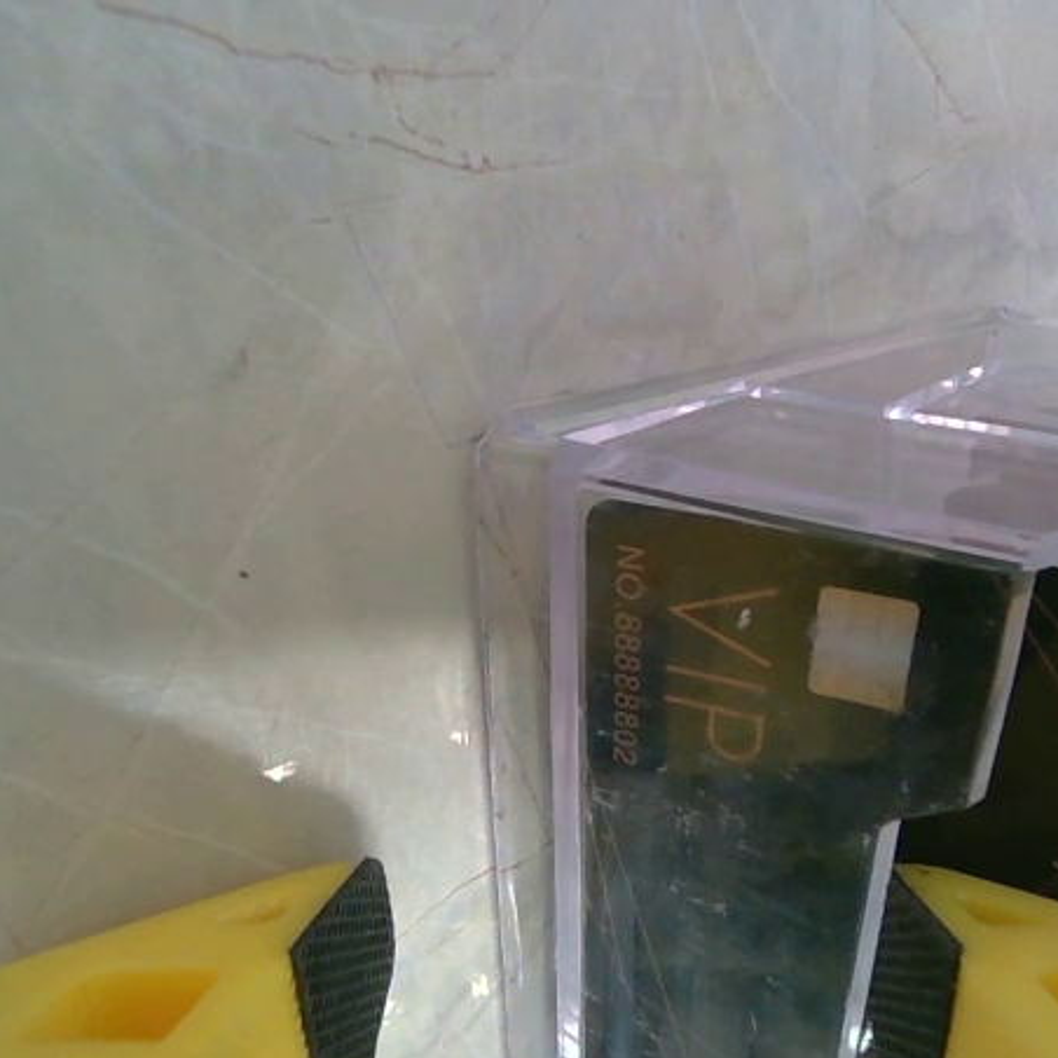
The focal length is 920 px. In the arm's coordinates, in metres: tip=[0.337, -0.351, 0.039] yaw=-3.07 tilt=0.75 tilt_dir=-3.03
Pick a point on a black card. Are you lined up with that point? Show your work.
Black card: at (747, 775)
Going straight down, the gripper lands at: (504, 817)
Offset right in the image: about 0.010 m
Offset up in the image: about 0.015 m
Image right, in the arm's axes = (cos(yaw), sin(yaw)) = (cos(-3.07), sin(-3.07)) = (-0.997, -0.072)
Image up, in the arm's axes = (-sin(yaw), cos(yaw)) = (0.072, -0.997)
Move = offset right * image right + offset up * image up = 0.010 * (-0.997, -0.072) + 0.015 * (0.072, -0.997) = (-0.009, -0.016) m
Goal = tip + move = (0.337, -0.351) + (-0.009, -0.016) = (0.328, -0.367) m
Distance to move = sqrt((-0.009)^2 + (-0.016)^2) = 0.018 m
Lined up (within 0.02 m)? 0.018 < 0.02, so yes
